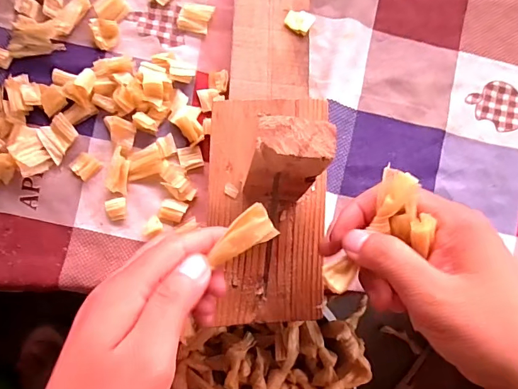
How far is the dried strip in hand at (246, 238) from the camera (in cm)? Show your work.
Edges: (206, 259), (271, 221)
Actual size: about 4.0 cm
Size in the image = sqrt((271 - 206)^2 + (259 - 221)^2) = 75 px
Focal length: about 420 px
Distance from the camera = focal length * actual size / size in the image = 420 * 4.0 / 75 = 22.4 cm
